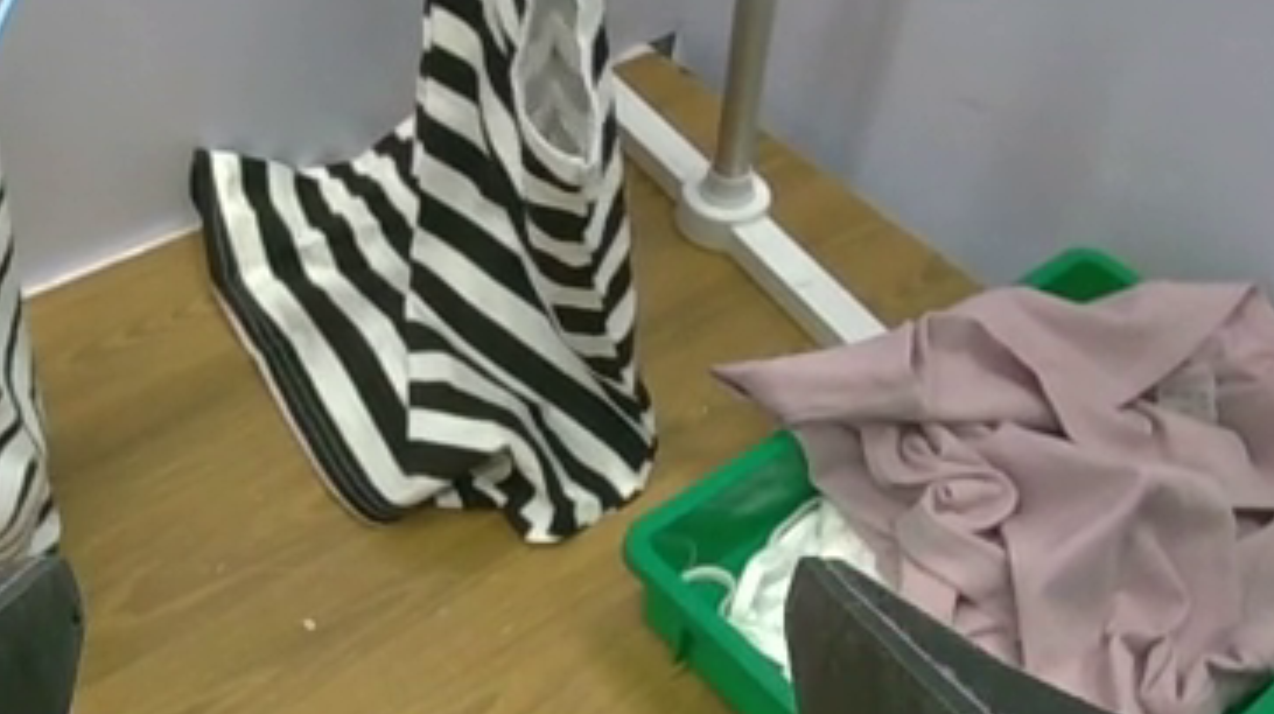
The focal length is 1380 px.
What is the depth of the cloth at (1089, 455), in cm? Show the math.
True size ~ 22.2 cm
Opposite edges: (967, 306), (1269, 674)
Size in pixels = sqrt((1269 - 967)**2 + (674 - 306)**2) = 476 px
Distance = focal length * true size / size in pixels = 1380 * 22.2 / 476 = 64.4 cm
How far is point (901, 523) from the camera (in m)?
0.669
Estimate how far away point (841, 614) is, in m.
0.131
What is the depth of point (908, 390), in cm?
64.1
